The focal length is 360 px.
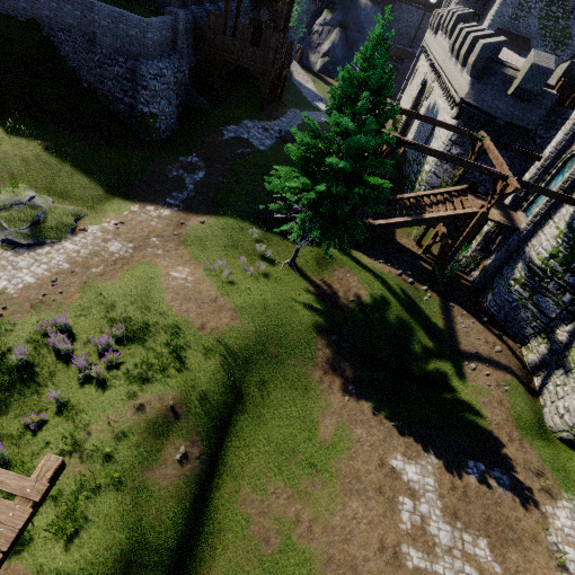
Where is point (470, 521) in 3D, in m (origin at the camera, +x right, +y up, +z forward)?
(6.45, -8.30, 12.68)

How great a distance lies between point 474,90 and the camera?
25.2m

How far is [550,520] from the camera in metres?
13.1

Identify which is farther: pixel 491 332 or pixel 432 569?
pixel 491 332

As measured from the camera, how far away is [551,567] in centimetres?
1199

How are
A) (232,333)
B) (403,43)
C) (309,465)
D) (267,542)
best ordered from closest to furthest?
(267,542)
(309,465)
(232,333)
(403,43)

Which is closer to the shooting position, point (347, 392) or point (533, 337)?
point (347, 392)

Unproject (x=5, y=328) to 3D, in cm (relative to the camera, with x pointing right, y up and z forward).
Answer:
(-1082, -160, 1318)

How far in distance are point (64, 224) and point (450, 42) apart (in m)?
34.1

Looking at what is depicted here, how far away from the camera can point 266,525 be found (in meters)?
11.1

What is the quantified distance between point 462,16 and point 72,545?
4457cm

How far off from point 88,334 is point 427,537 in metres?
14.3

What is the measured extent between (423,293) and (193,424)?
48.6 ft

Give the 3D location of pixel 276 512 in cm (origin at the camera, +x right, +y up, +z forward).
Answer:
(-37, -740, 1145)

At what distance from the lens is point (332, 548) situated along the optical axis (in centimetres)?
1103

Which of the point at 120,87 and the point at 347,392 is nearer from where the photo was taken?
the point at 347,392

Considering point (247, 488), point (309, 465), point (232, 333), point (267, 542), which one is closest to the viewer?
point (267, 542)

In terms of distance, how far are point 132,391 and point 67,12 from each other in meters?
23.5

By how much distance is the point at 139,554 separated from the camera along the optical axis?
28.5ft

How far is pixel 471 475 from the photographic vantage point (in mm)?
13946

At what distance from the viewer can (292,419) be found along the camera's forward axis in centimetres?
1403

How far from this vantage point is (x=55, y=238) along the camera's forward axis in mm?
17463

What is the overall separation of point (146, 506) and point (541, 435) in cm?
1663
